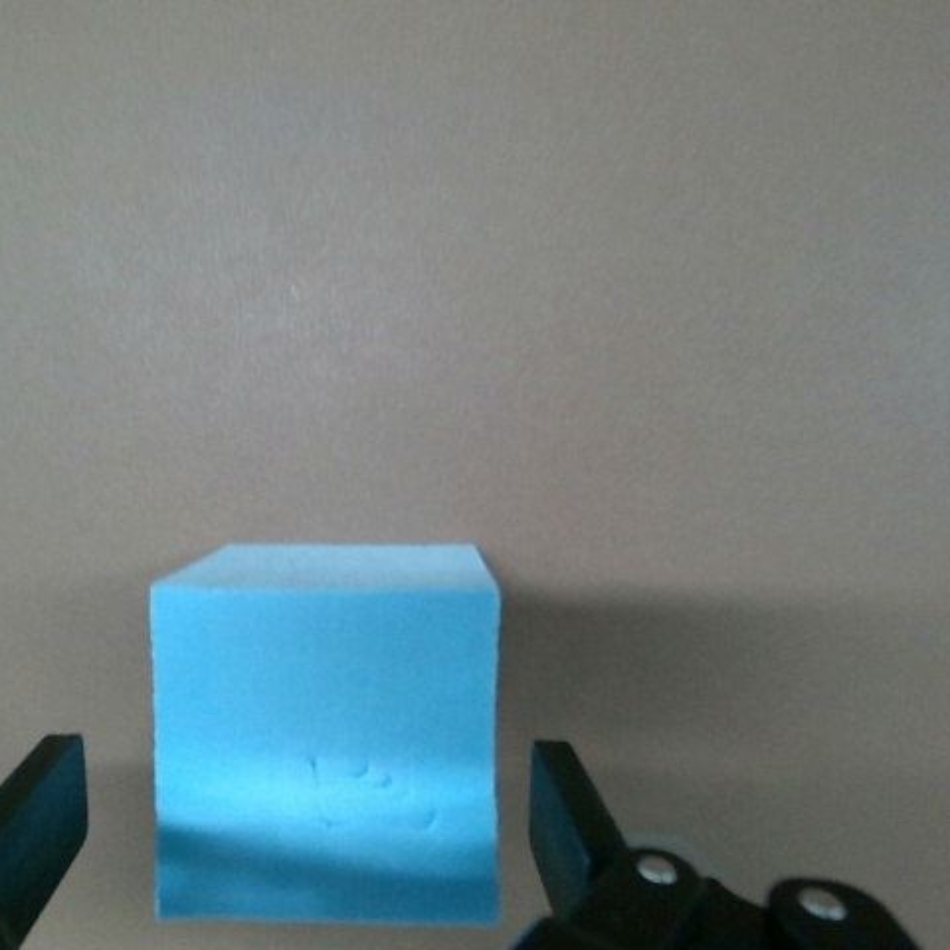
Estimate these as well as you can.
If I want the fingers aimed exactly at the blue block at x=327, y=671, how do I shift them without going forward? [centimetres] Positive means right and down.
+0.4, -3.2
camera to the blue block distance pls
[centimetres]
12.7
